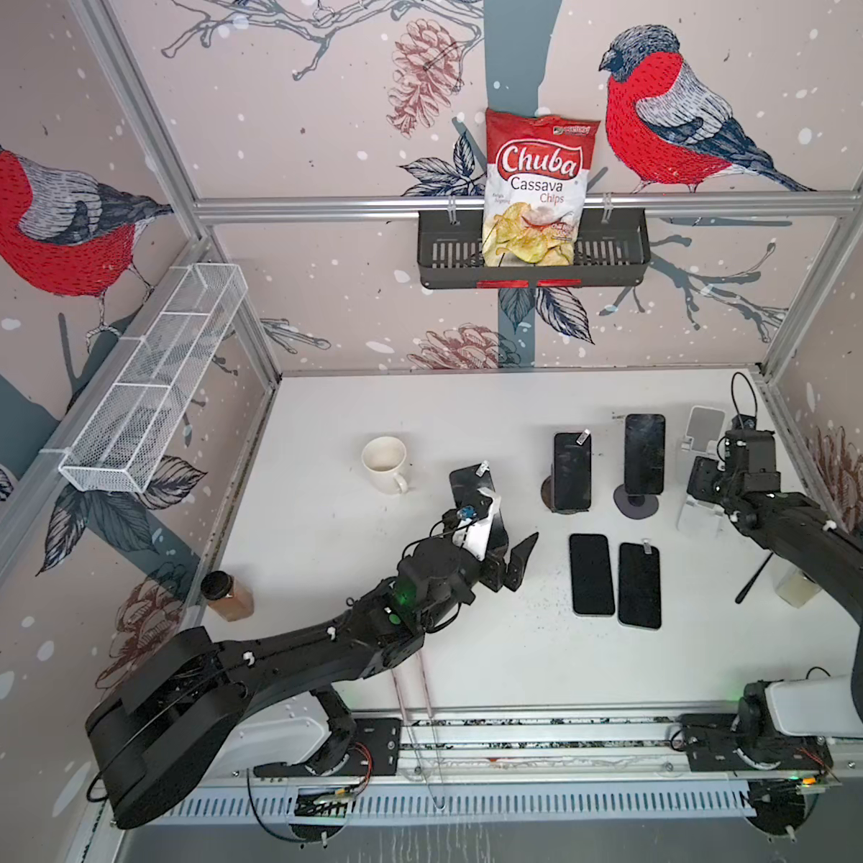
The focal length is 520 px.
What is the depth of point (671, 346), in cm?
123.1
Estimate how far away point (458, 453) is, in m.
1.078
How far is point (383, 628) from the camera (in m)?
0.613
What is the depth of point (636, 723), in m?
0.777
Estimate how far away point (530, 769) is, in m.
0.732
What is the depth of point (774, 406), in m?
1.201
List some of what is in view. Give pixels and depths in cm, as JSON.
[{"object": "tall black phone", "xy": [644, 462], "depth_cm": 94.3}, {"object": "grey round base stand", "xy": [638, 505], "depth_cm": 100.4}, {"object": "aluminium front rail", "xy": [645, 749], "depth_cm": 75.6}, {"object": "white ceramic mug", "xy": [384, 457], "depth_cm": 100.2}, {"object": "wooden base phone stand", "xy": [545, 488], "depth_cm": 102.1}, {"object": "purple-edged black phone", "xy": [572, 462], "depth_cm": 95.7}]
